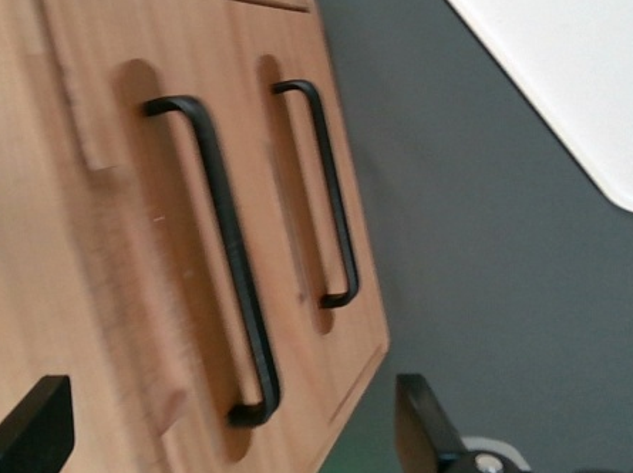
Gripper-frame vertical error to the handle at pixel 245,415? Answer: down 2.8 inches
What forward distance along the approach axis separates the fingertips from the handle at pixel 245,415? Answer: 4.4 inches
